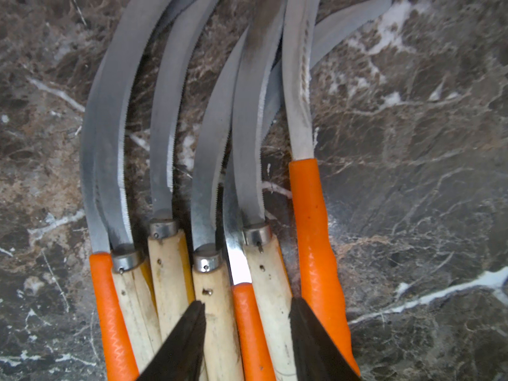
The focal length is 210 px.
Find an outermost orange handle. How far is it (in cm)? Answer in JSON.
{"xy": [322, 287], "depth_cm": 12.4}
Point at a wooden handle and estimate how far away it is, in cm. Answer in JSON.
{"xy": [269, 274], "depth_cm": 11.7}
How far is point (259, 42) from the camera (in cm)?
10.3
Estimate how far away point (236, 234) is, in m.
0.130
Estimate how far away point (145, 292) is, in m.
0.126
